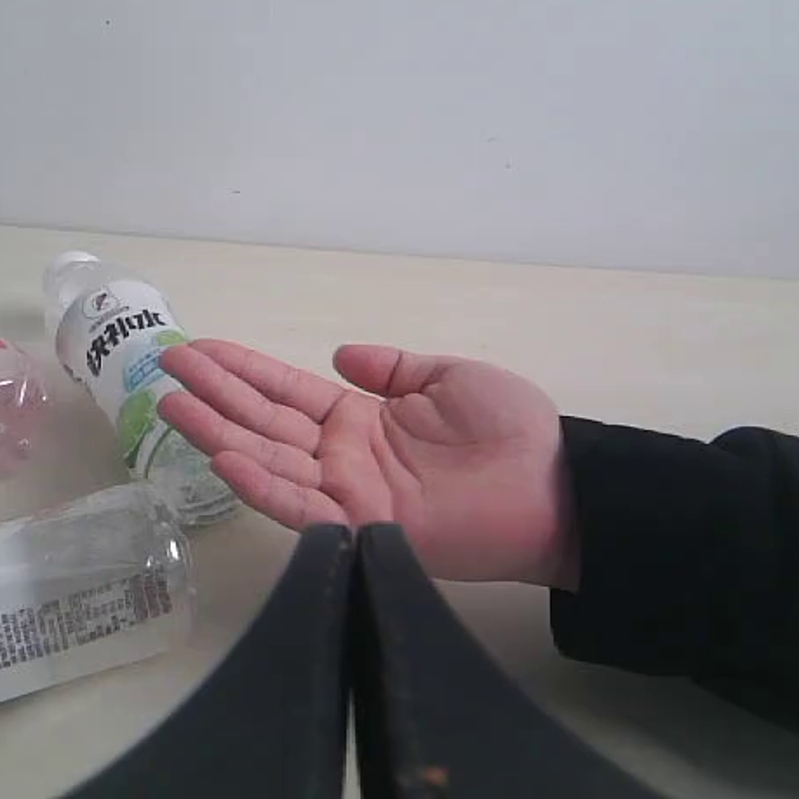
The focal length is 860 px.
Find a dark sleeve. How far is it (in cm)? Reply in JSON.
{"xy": [744, 559], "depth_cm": 25.8}
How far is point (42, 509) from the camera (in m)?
0.411
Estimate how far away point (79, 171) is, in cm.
66.2
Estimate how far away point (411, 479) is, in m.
0.281
